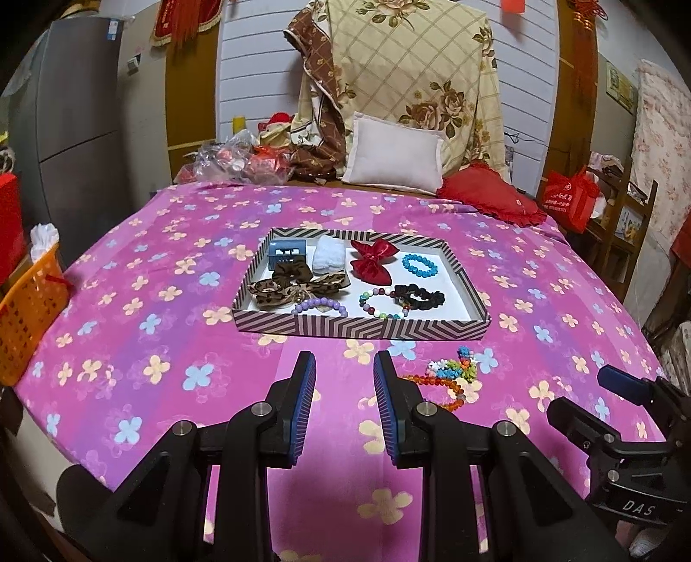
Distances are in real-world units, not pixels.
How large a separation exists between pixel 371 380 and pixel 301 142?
0.982 metres

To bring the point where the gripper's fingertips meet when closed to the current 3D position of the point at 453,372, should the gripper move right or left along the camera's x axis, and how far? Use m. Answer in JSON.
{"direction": "right", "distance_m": 0.123}

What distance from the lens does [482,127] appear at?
88.6 cm

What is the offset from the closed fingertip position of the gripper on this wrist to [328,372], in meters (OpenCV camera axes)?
(-0.020, 0.055, 0.152)

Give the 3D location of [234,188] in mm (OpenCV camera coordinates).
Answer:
(-374, -344, 792)

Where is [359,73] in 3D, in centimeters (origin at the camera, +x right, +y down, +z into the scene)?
(5.5, -91.0, 83.9)

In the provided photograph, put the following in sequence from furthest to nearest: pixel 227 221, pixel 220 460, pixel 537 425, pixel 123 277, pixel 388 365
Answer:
1. pixel 227 221
2. pixel 123 277
3. pixel 537 425
4. pixel 388 365
5. pixel 220 460

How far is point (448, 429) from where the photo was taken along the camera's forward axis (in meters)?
0.067

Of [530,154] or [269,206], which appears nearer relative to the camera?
[269,206]

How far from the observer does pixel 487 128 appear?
88.0 cm

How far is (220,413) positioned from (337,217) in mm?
505

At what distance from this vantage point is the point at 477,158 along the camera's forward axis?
0.981 m

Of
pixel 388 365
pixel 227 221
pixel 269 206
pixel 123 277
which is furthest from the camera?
pixel 269 206

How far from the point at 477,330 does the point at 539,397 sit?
129 mm

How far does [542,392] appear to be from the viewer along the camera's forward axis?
25.7 centimetres

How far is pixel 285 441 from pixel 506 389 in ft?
0.979

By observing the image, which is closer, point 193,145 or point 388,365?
point 388,365

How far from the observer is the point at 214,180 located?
81.5 centimetres

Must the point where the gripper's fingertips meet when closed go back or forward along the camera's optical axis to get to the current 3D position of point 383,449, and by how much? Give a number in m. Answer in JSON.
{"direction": "forward", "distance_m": 0.083}

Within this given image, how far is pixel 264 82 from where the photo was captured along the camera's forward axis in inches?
36.96

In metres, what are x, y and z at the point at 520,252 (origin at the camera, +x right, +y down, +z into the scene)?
(0.443, -0.096, 0.565)

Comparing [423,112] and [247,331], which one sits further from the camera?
[423,112]

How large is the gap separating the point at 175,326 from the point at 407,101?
1.180 m

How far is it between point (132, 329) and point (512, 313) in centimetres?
59.6

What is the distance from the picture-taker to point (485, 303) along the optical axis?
39.5 centimetres

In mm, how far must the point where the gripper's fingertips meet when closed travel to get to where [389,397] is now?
45

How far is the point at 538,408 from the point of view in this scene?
0.238 meters
